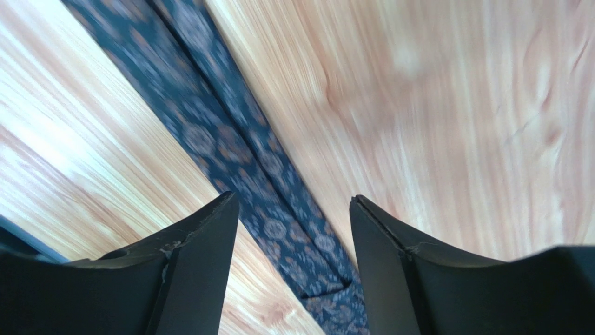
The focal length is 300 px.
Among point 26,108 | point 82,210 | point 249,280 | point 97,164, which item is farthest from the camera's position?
point 249,280

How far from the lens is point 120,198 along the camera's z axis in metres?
0.211

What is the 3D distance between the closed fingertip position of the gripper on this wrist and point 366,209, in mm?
42

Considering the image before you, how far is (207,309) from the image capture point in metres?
0.103

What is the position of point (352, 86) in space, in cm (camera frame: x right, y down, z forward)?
(3.3, -4.5, 16.8)

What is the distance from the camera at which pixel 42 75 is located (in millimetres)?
160

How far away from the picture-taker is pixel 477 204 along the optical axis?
225 millimetres

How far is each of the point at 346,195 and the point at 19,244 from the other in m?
0.261

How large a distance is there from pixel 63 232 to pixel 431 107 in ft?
0.911

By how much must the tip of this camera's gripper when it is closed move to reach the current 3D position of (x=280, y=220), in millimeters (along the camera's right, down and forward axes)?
(-9, 24, 77)

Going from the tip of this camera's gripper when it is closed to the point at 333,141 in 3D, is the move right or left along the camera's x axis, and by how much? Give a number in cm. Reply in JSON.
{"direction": "right", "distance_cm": 2.5}

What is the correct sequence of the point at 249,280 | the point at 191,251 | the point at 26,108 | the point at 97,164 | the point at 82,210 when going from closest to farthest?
the point at 191,251, the point at 26,108, the point at 97,164, the point at 82,210, the point at 249,280

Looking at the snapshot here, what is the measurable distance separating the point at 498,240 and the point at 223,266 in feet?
0.780

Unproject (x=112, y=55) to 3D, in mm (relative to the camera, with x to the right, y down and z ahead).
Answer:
(-94, -58, 154)

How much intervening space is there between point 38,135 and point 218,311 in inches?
6.25

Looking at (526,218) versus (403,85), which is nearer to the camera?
(403,85)

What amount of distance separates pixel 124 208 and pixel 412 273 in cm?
20.9

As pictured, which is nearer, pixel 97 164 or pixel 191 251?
pixel 191 251

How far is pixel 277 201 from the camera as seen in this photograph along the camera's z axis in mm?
215

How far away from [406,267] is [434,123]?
0.439ft

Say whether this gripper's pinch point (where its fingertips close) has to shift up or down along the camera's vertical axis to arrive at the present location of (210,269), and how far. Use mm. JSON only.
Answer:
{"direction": "down", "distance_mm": 20}

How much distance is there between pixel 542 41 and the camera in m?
0.157

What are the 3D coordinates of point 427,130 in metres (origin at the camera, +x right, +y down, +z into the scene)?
(0.083, -0.022, 0.186)

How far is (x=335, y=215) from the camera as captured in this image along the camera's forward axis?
22.6 cm

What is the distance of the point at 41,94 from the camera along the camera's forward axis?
166mm

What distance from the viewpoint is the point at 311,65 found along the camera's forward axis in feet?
0.527
